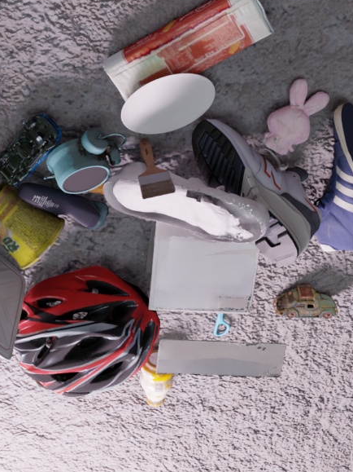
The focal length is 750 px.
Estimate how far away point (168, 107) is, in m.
1.024
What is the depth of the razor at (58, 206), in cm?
110.9
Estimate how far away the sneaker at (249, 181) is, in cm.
108.9
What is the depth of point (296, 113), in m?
1.044
